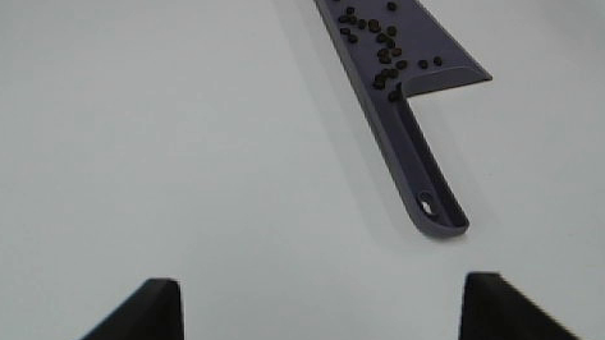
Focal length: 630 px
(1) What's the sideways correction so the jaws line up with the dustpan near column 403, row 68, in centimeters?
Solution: 7.7 to the right
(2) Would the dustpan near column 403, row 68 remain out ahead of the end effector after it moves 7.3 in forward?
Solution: yes
